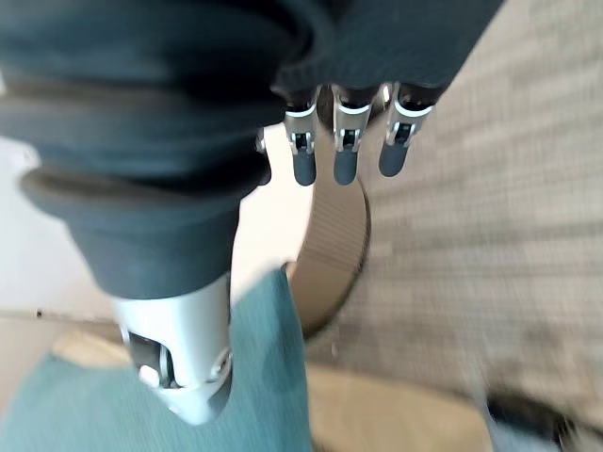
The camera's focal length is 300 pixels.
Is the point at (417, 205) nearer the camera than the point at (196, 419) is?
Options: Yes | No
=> No
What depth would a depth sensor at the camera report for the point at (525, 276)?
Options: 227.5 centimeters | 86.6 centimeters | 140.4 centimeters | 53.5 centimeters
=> 53.5 centimeters
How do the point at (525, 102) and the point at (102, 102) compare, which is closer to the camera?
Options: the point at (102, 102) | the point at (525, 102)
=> the point at (102, 102)
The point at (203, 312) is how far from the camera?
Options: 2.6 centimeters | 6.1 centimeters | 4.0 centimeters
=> 6.1 centimeters
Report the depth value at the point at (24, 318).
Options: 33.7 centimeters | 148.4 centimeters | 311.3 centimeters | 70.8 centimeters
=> 70.8 centimeters
